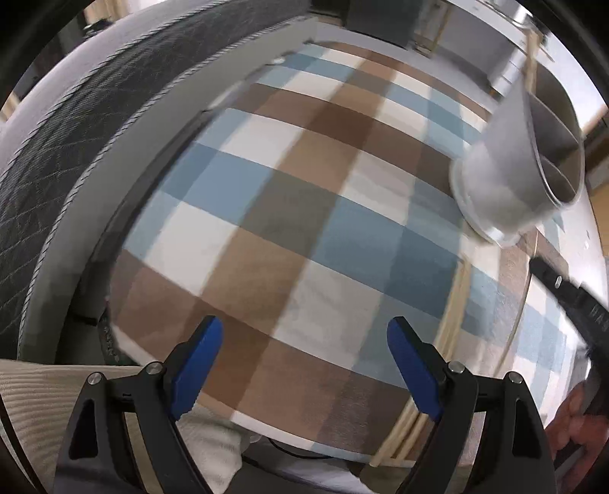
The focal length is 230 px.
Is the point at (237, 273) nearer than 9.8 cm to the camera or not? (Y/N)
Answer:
N.
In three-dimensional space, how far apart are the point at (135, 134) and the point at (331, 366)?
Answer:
56.8 cm.
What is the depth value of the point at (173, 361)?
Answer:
7.3 cm.
